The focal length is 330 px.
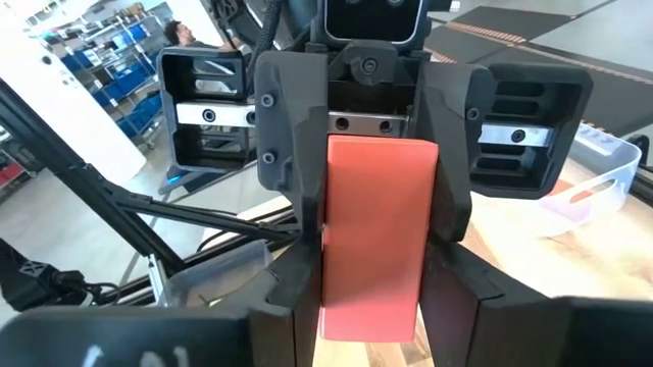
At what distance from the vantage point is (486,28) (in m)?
3.457

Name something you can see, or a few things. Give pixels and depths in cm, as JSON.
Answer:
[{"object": "red block", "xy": [372, 237], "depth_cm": 9.3}]

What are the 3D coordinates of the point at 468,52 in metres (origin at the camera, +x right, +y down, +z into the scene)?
(1.333, -1.297, 3.164)

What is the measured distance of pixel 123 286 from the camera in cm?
72.2

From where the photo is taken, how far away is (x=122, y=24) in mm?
4384

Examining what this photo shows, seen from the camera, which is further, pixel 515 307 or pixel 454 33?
pixel 454 33

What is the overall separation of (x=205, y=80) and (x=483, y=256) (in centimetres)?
43.2

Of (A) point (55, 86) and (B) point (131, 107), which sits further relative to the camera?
(B) point (131, 107)

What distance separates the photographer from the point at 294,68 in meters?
0.126

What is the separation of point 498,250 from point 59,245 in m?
3.879

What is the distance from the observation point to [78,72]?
3940 mm

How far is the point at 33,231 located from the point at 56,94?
1.552 m

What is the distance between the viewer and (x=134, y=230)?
1.881 feet

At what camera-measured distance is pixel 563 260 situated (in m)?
0.407

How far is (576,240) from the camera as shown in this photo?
16.51 inches

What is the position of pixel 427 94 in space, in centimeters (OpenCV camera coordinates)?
(3.6, -3.5, 12.4)

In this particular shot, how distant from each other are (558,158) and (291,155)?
0.123 m
